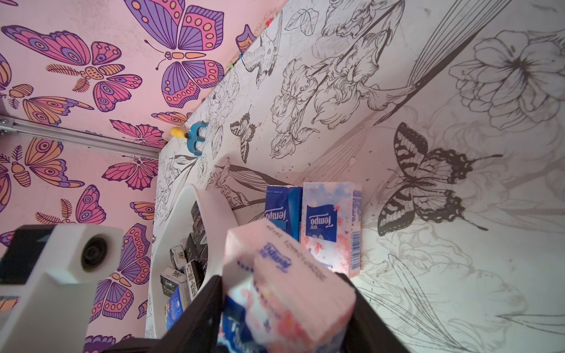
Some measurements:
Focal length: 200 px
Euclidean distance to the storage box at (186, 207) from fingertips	33 cm
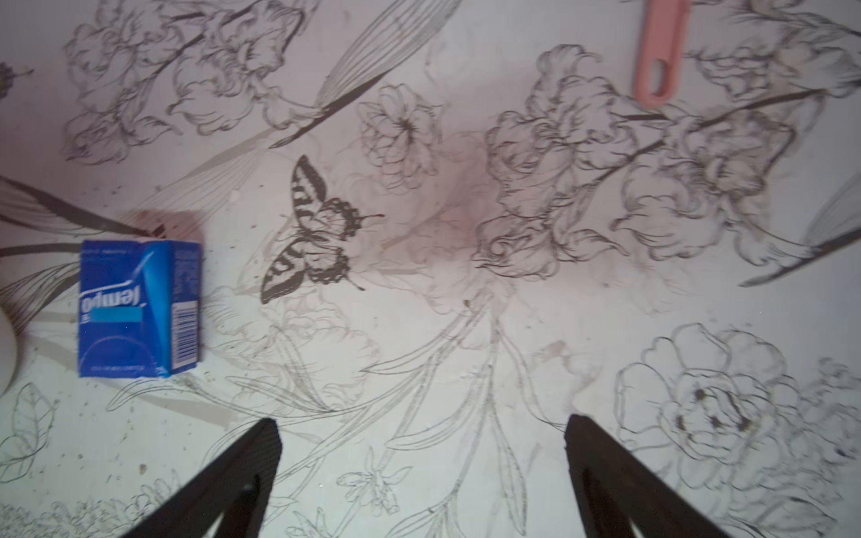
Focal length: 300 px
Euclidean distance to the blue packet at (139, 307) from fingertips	18 cm
